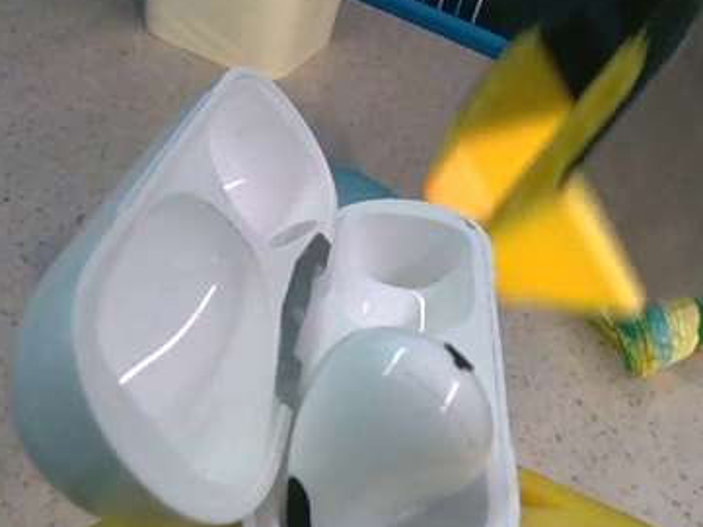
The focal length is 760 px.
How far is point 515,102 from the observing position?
9.17 inches

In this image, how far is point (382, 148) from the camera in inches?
19.99

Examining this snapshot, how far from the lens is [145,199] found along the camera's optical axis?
2.41 inches

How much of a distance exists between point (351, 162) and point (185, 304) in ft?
1.416

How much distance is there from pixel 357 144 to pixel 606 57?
0.294 metres

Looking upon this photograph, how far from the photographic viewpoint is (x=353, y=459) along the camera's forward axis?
0.200 ft

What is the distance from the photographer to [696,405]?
0.393 metres

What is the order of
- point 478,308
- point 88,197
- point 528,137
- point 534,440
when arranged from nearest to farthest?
point 478,308 < point 528,137 < point 534,440 < point 88,197

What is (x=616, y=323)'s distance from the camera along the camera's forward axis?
1.288ft

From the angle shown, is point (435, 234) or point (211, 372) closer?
point (211, 372)

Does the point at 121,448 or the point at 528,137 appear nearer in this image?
the point at 121,448

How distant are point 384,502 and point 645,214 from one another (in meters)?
0.113

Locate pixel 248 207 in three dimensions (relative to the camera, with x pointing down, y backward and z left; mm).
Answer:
(-6, -79, 11)

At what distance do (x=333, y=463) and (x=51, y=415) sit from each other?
2.3cm

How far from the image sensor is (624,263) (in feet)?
0.516

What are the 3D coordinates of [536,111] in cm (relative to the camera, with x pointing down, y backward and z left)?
(-4.7, -23.3, -5.7)

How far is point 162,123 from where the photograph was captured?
0.471 meters

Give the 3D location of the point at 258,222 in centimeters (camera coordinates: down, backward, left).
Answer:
(-0.4, -7.9, 1.0)

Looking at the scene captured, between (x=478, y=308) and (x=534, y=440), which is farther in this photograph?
(x=534, y=440)

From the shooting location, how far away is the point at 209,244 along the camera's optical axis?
68mm

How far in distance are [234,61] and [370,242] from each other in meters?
0.474

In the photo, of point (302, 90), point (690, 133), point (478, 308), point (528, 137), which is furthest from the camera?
point (302, 90)

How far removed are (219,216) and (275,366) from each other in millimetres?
15
